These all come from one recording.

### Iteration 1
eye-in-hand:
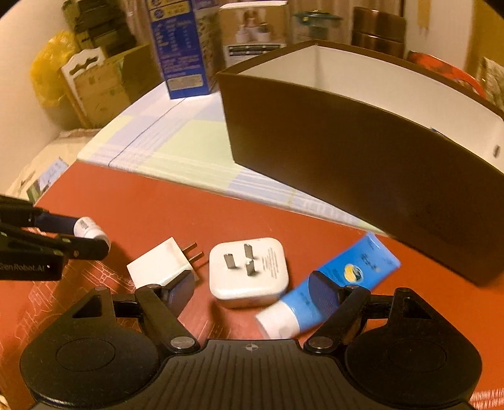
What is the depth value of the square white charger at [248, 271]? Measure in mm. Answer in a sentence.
It's 165 mm away.

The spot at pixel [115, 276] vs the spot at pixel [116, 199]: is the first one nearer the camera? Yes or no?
yes

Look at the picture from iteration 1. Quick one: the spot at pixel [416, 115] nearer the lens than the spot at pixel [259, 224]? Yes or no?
no


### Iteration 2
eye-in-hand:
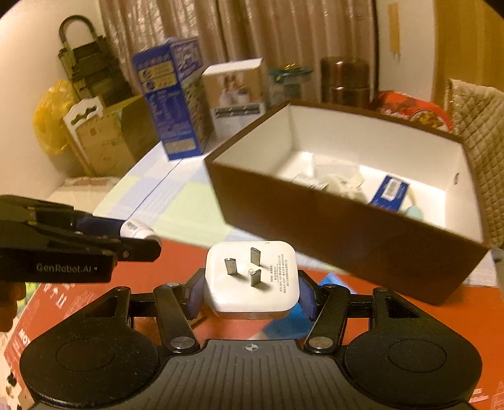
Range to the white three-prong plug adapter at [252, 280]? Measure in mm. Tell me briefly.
Looks like 117 mm.

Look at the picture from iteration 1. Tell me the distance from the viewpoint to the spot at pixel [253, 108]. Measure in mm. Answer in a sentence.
I'd estimate 202 mm.

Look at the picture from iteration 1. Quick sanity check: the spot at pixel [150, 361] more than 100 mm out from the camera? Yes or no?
no

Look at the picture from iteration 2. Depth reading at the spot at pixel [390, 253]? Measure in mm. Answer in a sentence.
The spot at pixel [390, 253] sits about 207 mm away.

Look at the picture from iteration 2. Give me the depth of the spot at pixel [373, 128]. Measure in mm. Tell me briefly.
Roughly 349 mm from the viewpoint.

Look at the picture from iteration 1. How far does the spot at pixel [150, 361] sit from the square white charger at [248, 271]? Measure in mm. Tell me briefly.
Somewhere around 120 mm.

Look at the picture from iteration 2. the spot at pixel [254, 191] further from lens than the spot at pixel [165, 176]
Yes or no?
no

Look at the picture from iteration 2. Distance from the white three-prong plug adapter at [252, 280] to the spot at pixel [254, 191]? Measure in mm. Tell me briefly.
Estimated: 164 mm.

